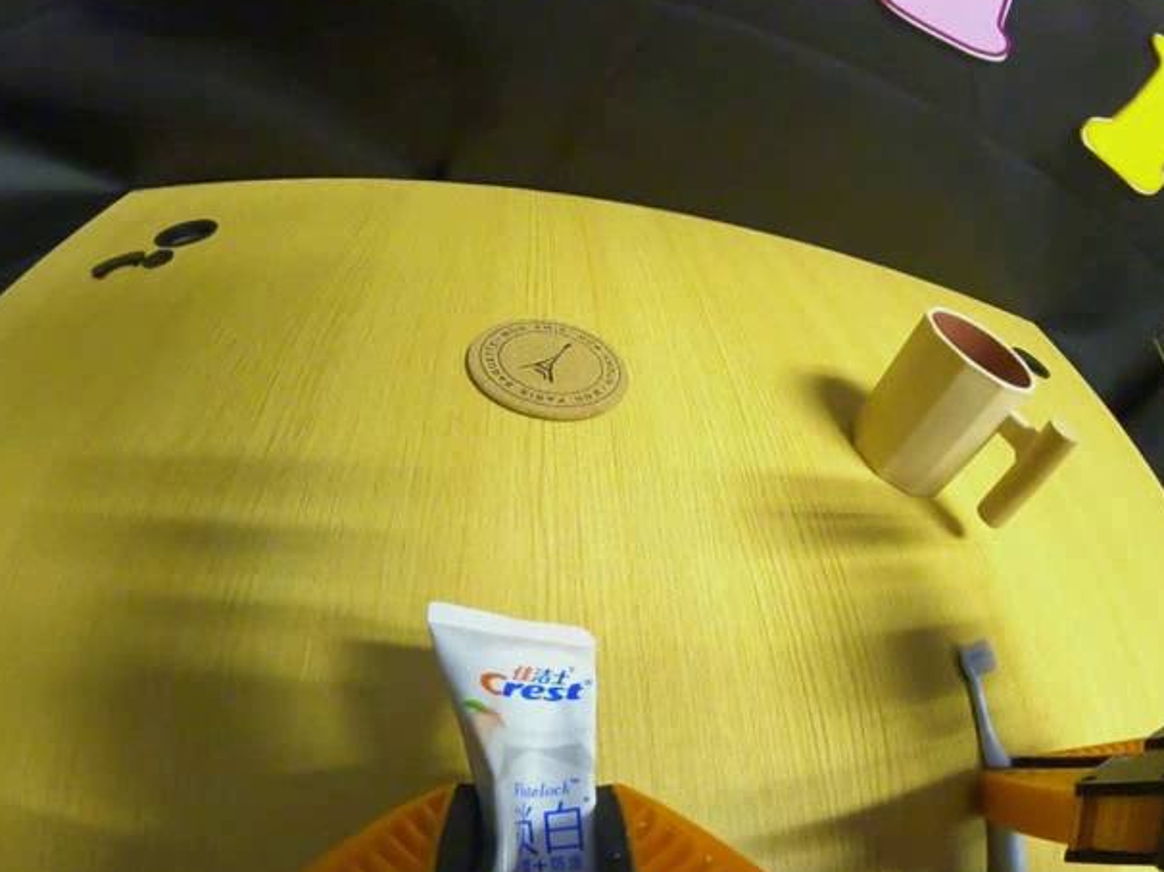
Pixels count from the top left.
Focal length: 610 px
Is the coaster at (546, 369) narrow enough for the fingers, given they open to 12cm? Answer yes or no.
yes
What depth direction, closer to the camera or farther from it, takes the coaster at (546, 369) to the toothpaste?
closer
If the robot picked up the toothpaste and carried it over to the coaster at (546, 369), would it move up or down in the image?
up
